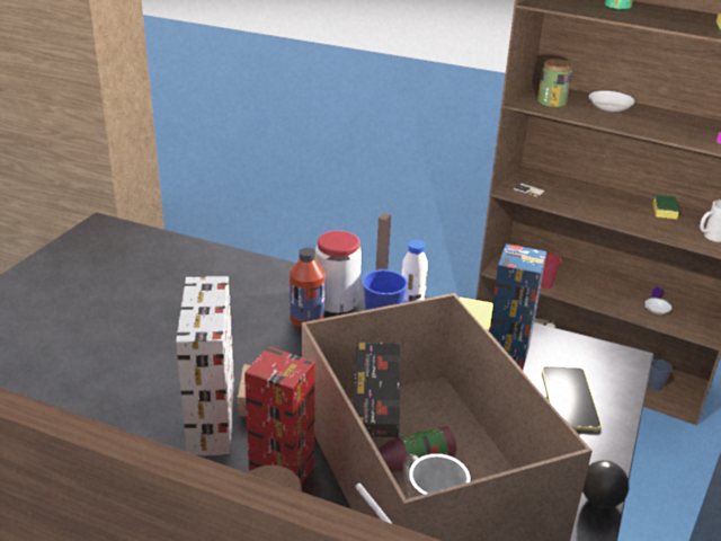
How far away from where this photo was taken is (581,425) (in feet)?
4.362

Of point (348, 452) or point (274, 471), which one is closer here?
point (274, 471)

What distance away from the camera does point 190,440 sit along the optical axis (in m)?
1.234

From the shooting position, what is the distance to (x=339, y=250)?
1513 millimetres

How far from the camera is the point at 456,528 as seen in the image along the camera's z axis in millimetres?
1026

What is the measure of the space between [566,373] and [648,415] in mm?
1420

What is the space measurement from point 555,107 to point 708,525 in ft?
4.573

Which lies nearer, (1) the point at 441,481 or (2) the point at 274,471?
(2) the point at 274,471

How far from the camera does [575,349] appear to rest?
151.5cm

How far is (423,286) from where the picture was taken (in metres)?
1.593

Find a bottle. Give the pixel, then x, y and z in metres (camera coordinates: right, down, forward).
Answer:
(306, 289), at (-0.096, 0.033, 1.500)

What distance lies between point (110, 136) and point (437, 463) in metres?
1.620

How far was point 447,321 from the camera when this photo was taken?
1368 millimetres

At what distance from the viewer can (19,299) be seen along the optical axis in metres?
1.588

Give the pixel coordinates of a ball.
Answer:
(606, 485)

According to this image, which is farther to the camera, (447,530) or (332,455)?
(332,455)

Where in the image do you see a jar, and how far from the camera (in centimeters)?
(339, 269), 152.9 centimeters

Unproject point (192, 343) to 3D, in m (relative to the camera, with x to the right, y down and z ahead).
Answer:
(-0.231, 0.099, 1.142)

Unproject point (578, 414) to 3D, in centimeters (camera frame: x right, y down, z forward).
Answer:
(35.3, 23.3, 135.2)

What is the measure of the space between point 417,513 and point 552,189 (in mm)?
1908
